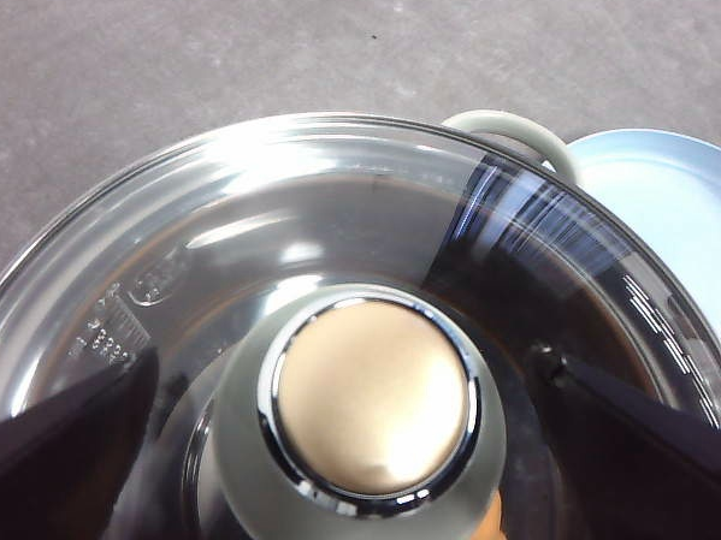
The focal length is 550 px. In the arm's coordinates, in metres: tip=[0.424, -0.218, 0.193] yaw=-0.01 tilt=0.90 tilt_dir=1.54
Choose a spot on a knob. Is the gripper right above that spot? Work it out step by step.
Knob: at (372, 403)
Spot straight below the gripper: (344, 362)
Error right in the image ≈ 0.006 m
Error up in the image ≈ -0.015 m
Image right, in the arm's axes = (cos(yaw), sin(yaw)) = (cos(-0.01), sin(-0.01)) = (1.000, -0.010)
Image up, in the arm's axes = (-sin(yaw), cos(yaw)) = (0.010, 1.000)
Move = error right × image right + error up × image up = 0.006 × (1.000, -0.010) + (-0.015) × (0.010, 1.000) = (0.006, -0.015) m
New position = tip + move = (0.424, -0.218) + (0.006, -0.015) = (0.430, -0.233) m
Distance to move = √(0.006² + (-0.015)²) = 0.016 m
Lined up (within 0.02 m)? 0.016 < 0.02, so yes
